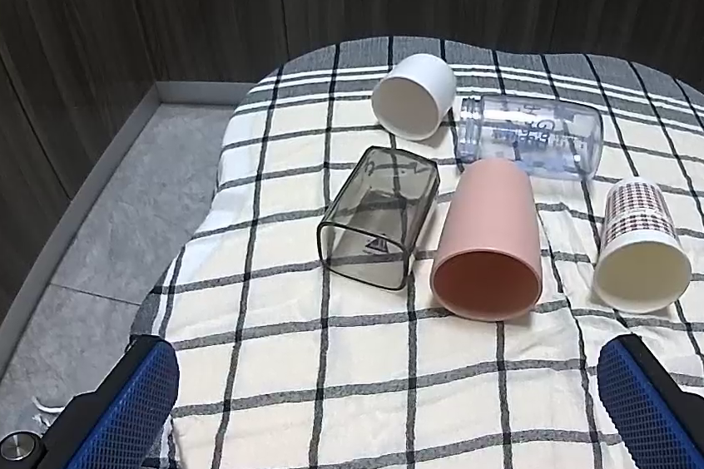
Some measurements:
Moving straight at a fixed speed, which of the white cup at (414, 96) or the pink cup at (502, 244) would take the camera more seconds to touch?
The white cup.
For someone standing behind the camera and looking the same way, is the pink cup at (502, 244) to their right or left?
Right.
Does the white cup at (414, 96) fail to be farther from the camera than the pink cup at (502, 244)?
No.
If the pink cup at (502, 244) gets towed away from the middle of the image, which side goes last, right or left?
Left.
